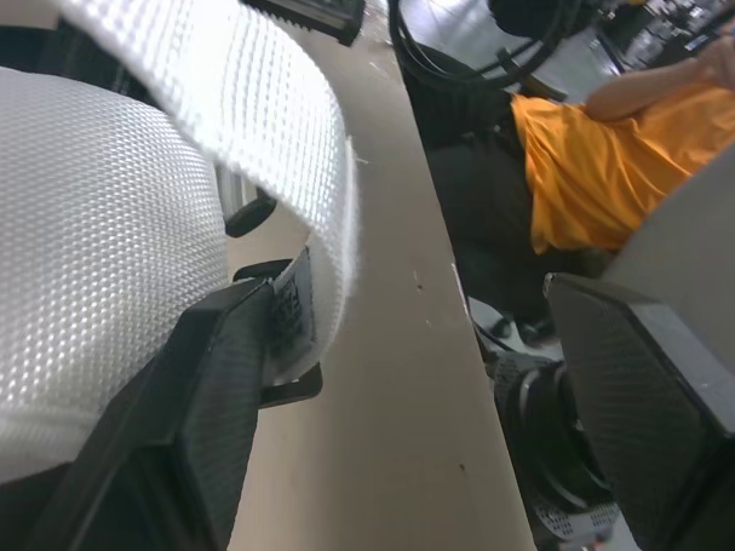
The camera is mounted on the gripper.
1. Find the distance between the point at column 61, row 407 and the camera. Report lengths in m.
The depth is 0.072 meters.
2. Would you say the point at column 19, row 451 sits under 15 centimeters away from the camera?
yes
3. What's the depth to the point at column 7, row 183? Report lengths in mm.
Around 78 millimeters.
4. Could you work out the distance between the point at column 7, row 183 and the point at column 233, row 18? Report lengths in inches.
Straight line: 1.8 inches.
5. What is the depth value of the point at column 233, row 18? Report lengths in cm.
I'd say 7.3 centimeters.
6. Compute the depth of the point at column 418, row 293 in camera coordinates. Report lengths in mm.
It's 201 millimeters away.
